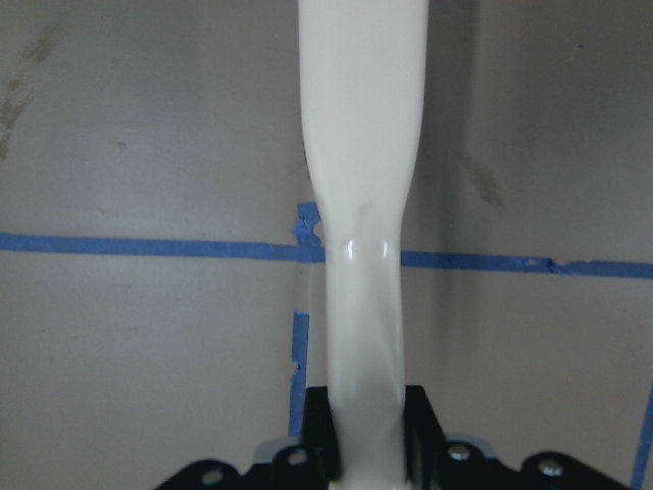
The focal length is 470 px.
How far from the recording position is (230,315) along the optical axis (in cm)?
28.2

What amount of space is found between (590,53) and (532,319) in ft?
0.509

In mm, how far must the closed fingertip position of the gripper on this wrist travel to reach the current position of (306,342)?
130

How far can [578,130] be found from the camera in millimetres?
268

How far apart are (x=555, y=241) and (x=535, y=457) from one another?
0.654 feet

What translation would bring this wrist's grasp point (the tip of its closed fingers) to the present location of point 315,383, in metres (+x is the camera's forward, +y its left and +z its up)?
(0.133, 0.020, -0.028)

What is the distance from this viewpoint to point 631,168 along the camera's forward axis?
0.274 meters

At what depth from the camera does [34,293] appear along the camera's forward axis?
275 millimetres

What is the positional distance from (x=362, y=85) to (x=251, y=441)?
9.42 inches

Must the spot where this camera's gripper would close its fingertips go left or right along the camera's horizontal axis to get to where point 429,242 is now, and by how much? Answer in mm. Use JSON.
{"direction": "right", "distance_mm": 47}

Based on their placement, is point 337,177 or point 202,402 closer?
point 337,177

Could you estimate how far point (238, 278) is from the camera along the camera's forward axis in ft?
0.911

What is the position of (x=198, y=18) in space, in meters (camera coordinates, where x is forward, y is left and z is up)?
(0.248, 0.068, 0.118)

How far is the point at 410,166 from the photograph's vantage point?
0.153 meters

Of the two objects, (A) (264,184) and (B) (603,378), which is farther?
(B) (603,378)

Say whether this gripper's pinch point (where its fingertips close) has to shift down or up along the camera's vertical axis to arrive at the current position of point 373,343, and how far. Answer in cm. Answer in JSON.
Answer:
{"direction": "up", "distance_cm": 2.7}

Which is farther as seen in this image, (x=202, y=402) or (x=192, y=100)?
(x=202, y=402)

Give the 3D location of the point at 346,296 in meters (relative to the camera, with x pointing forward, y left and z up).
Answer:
(0.149, -0.006, -0.016)

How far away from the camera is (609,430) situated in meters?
0.310

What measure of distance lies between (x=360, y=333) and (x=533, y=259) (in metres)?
0.178

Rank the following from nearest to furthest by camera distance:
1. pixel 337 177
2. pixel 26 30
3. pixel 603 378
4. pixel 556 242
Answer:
pixel 337 177 < pixel 26 30 < pixel 556 242 < pixel 603 378

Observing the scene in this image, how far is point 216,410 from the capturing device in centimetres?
29.5

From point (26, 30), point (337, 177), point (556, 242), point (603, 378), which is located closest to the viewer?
point (337, 177)

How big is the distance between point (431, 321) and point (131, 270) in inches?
7.08

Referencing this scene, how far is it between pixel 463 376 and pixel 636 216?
0.140 meters

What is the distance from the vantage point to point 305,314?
0.932 ft

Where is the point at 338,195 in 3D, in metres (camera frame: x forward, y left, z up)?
(0.151, -0.003, 0.016)
